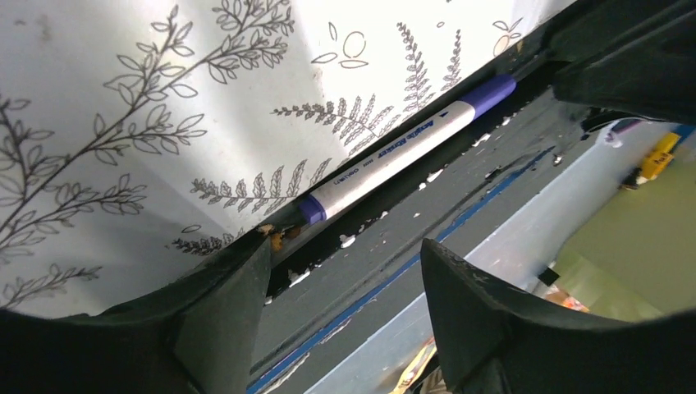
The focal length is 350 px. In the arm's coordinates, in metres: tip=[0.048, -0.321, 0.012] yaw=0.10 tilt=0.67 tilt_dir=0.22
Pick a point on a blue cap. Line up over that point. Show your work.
Blue cap: at (310, 207)
Spot straight below the gripper: (334, 234)
Offset right in the picture ≈ -0.007 m
Offset up in the picture ≈ 0.019 m
Picture right, in the arm's axes = (cos(yaw), sin(yaw)) = (cos(0.10), sin(0.10)) = (0.995, 0.100)
Picture up, in the arm's axes = (-sin(yaw), cos(yaw)) = (-0.100, 0.995)
Move = offset right · picture right + offset up · picture up = -0.007 · (0.995, 0.100) + 0.019 · (-0.100, 0.995) = (-0.009, 0.018) m
Target = tip + move = (0.048, -0.321) + (-0.009, 0.018) = (0.039, -0.303) m
Distance to move = √((-0.009)² + 0.018²) = 0.02012 m
Already lined up (within 0.02 m)? 0.02012 ≥ 0.02, so no
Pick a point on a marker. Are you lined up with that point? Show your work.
Marker: at (334, 196)
Spot straight below the gripper: (334, 234)
Offset right in the picture ≈ 0.002 m
Offset up in the picture ≈ 0.021 m
Picture right, in the arm's axes = (cos(yaw), sin(yaw)) = (cos(0.10), sin(0.10)) = (0.995, 0.100)
Picture up, in the arm's axes = (-sin(yaw), cos(yaw)) = (-0.100, 0.995)
Move = offset right · picture right + offset up · picture up = 0.002 · (0.995, 0.100) + 0.021 · (-0.100, 0.995) = (0.000, 0.021) m
Target = tip + move = (0.048, -0.321) + (0.000, 0.021) = (0.048, -0.300) m
Distance to move = √(0.000² + 0.021²) = 0.021 m
Lined up (within 0.02 m)? 0.021 ≥ 0.02, so no
